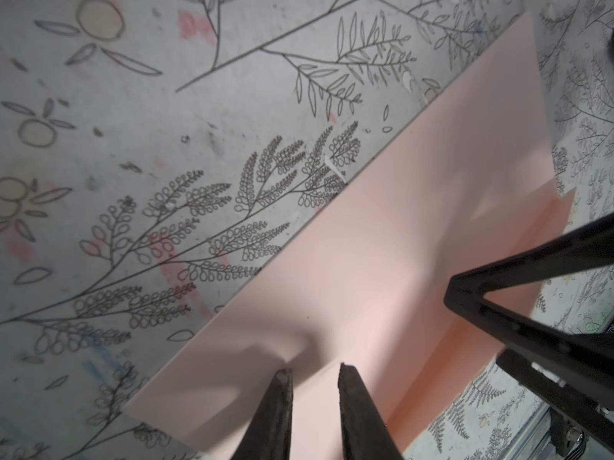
> What depth does the camera see point 296,218 at?
Approximately 8.6 cm.
> What depth does the camera see point 584,383 at?
Approximately 6.7 cm.
> What depth does the camera see point 196,73 at?
Approximately 6.7 cm.
> What depth does the camera see point 485,155 at?
Approximately 12.0 cm.
> What depth does the camera see point 438,63 at?
Approximately 10.0 cm.
> What depth does the camera see point 612,25 at?
Approximately 15.4 cm.
